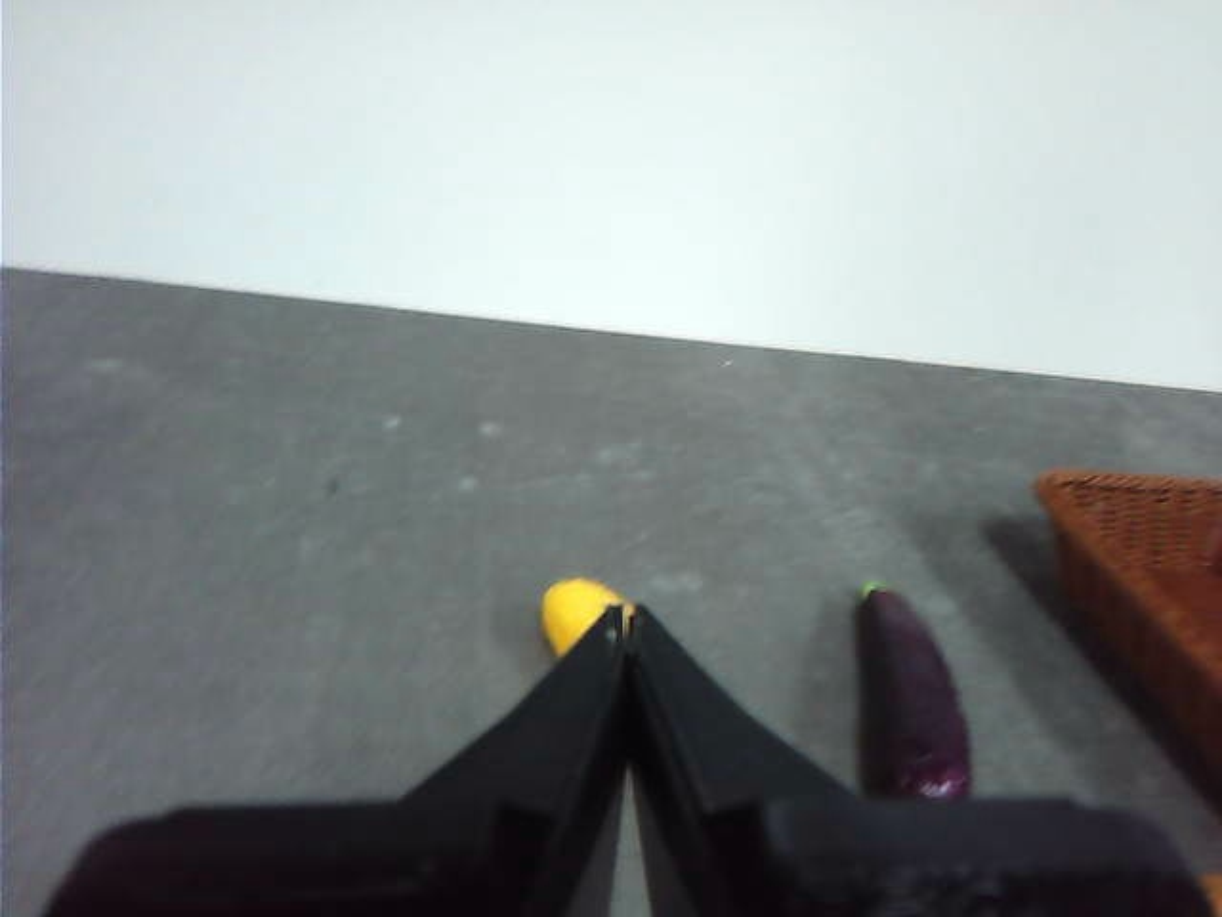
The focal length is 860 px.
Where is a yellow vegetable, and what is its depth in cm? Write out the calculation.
Location: (571, 614)
Opposite edges: (543, 629), (607, 587)
Apparent size = sqrt((607 - 543)**2 + (629 - 587)**2) = 77 px
True size ~ 3.7 cm
Distance from the camera = focal length * true size / apparent size = 860 * 3.7 / 77 = 41.3 cm
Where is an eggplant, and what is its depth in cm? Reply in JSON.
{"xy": [911, 696], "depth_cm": 39.2}
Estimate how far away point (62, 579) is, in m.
0.396
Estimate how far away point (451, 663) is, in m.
0.398
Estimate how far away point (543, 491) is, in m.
0.532
